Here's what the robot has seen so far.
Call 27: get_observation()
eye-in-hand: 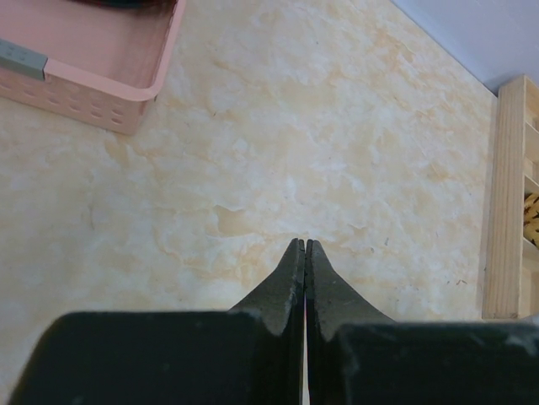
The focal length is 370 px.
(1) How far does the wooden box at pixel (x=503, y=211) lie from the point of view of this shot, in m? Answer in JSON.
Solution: {"value_m": 0.497}
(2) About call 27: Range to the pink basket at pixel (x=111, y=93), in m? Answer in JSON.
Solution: {"value_m": 0.246}
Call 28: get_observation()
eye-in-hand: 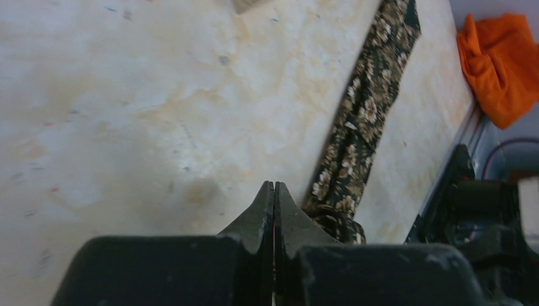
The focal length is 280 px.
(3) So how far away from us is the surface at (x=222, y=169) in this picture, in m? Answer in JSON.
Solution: {"value_m": 0.173}
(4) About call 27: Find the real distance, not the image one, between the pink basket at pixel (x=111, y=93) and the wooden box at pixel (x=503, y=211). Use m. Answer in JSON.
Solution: {"value_m": 0.517}
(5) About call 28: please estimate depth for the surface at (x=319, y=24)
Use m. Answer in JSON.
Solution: {"value_m": 0.239}
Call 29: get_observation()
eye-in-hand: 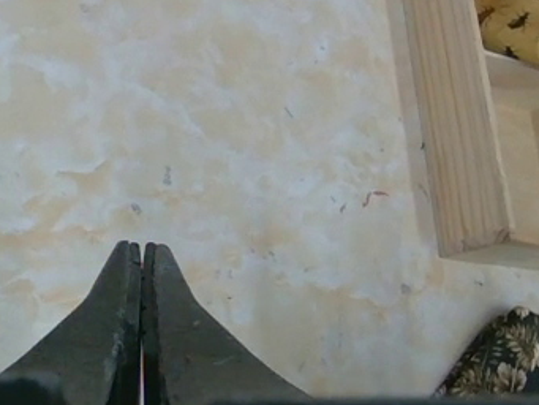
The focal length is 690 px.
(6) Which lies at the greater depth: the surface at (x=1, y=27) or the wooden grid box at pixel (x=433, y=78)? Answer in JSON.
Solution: {"value": "wooden grid box at pixel (x=433, y=78)"}
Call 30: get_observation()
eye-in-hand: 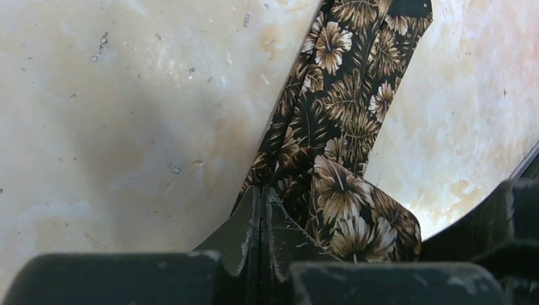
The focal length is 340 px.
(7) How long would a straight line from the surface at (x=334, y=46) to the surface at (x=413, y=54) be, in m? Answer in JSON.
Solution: {"value_m": 0.074}
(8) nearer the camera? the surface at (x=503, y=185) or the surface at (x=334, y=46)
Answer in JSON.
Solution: {"value": "surface at (x=503, y=185)"}
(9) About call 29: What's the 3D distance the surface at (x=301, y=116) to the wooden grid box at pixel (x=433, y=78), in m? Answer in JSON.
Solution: {"value_m": 0.099}
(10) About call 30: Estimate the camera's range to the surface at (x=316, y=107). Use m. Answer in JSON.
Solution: {"value_m": 0.163}
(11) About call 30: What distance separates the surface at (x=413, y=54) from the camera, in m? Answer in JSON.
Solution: {"value_m": 0.212}
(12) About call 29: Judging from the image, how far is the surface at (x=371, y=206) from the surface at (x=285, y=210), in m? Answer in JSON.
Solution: {"value_m": 0.061}
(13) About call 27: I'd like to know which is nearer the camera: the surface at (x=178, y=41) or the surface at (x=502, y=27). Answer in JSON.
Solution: {"value": "surface at (x=178, y=41)"}
